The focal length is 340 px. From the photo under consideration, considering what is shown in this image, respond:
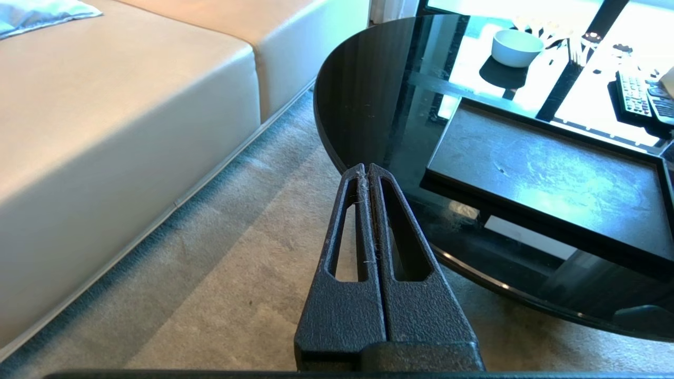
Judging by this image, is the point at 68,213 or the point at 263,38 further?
the point at 263,38

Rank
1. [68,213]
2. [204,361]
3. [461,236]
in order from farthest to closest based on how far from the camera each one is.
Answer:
1. [204,361]
2. [68,213]
3. [461,236]

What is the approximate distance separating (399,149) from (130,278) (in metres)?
0.75

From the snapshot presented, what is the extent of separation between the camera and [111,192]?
0.66m

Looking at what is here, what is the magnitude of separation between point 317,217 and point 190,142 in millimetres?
417

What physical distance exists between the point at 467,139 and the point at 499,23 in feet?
2.05

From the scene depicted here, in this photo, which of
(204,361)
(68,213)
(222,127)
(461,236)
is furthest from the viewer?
(222,127)

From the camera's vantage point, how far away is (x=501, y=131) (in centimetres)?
63.1

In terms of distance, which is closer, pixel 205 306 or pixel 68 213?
pixel 68 213

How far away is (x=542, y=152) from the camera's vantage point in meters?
0.60

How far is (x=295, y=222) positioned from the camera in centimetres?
102.9

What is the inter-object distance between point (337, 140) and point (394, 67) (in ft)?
0.99

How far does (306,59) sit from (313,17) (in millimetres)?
133

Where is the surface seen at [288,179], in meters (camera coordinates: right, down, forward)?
(-0.161, -0.058, 1.145)

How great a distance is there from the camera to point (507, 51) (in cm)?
81.0

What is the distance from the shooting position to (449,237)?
473mm

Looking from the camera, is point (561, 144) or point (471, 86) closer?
point (561, 144)

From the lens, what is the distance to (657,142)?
0.65 m

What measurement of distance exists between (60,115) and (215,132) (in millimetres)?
333

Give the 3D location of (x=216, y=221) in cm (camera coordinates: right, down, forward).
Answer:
(-35.6, 7.3, 101.3)

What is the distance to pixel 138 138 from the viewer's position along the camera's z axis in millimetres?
666

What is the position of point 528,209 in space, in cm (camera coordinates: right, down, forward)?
(27.8, 1.8, 49.9)

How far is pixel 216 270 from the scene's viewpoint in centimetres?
90.7
